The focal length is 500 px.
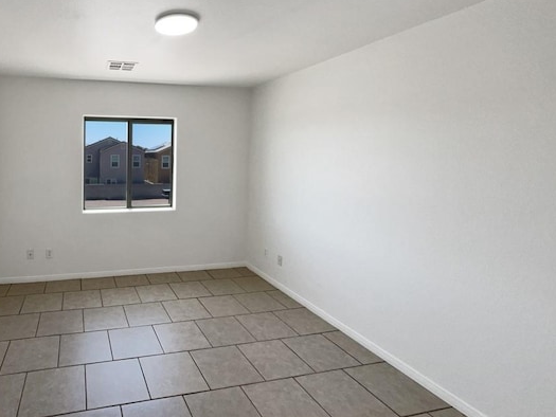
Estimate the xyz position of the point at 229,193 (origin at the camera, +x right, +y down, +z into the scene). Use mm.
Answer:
(-611, -193, 6359)

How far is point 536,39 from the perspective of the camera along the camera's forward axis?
2.40 metres

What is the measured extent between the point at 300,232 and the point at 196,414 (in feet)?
7.98

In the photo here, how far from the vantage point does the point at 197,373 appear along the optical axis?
3390 mm

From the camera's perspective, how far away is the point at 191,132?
610 cm

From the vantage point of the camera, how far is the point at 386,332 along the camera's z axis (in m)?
3.61

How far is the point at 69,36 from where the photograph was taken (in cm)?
358

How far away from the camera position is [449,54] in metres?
2.94

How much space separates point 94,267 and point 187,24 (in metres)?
3.69

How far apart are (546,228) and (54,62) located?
165 inches

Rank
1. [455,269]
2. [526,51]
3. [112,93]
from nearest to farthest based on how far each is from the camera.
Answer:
[526,51]
[455,269]
[112,93]

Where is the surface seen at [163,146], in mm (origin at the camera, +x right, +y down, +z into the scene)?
(-1398, -758, 6207)

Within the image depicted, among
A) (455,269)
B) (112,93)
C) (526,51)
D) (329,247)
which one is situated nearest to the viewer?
(526,51)

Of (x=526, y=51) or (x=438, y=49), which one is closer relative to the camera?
(x=526, y=51)

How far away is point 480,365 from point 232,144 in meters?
4.25

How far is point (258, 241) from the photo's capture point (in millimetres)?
6092

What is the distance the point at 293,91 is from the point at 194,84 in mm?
1409

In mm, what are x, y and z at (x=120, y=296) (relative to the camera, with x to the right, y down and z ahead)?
(-1588, 891, 5132)

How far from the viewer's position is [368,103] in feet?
12.4

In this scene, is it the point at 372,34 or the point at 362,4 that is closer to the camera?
the point at 362,4

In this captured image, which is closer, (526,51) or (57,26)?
(526,51)

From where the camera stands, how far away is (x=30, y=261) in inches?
220

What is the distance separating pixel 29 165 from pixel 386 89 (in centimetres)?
398
